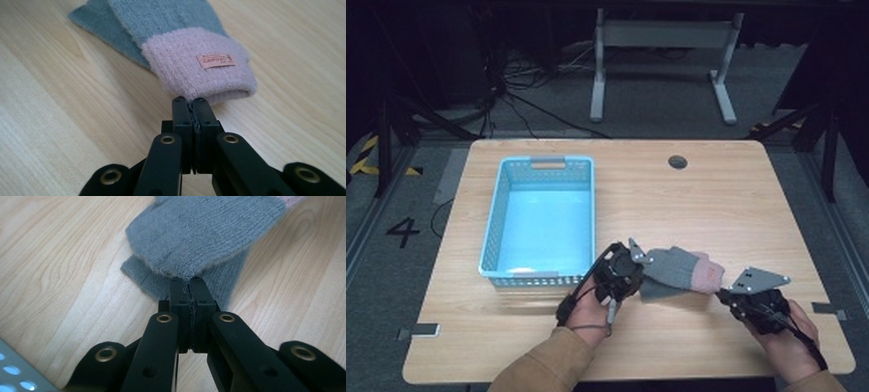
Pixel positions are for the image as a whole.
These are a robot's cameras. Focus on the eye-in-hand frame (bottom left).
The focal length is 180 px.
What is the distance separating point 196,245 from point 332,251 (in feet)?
0.46

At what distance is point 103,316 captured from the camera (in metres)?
0.14

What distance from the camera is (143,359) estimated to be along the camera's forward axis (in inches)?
2.19

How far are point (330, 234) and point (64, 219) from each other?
260 mm

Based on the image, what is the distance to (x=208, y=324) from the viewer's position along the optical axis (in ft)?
0.28

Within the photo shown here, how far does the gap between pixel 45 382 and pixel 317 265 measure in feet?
0.78

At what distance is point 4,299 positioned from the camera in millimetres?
147

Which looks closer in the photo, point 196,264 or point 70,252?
point 196,264

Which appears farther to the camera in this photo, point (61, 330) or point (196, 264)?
point (61, 330)

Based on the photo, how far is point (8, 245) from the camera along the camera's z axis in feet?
0.54

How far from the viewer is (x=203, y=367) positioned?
0.13 metres

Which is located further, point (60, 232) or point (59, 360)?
point (60, 232)

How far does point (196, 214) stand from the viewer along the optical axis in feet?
0.46

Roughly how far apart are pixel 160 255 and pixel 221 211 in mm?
58

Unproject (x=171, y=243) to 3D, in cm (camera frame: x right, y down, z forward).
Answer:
(-0.1, -3.9, 13.9)

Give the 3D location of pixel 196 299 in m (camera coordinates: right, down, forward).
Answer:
(0.011, 0.003, 0.088)

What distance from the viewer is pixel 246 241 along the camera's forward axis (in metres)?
0.11
